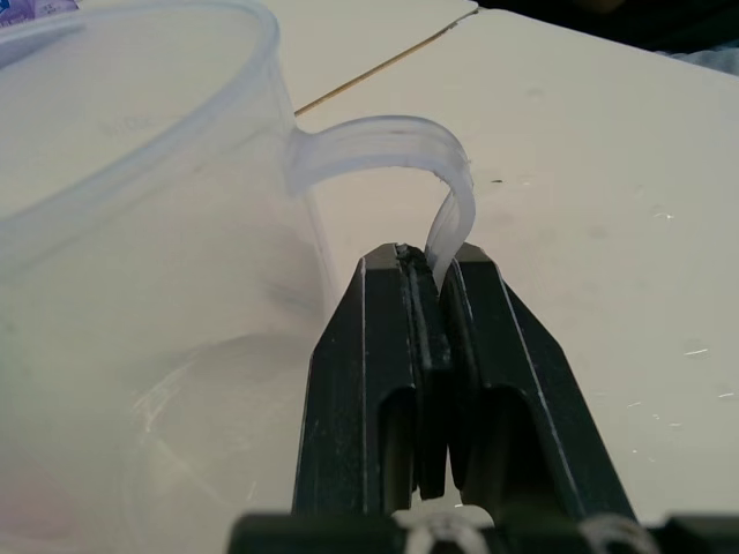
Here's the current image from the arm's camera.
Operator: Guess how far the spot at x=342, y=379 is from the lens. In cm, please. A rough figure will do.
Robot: That's 6 centimetres.
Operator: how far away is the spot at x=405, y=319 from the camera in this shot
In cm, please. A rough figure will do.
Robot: Approximately 6 centimetres.
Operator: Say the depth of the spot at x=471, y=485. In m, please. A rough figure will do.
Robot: Estimated at 0.06 metres.
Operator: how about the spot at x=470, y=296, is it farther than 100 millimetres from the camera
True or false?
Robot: False
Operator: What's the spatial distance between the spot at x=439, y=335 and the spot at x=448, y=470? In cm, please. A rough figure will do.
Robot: roughly 2 centimetres
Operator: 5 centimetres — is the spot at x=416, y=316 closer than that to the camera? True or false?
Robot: False
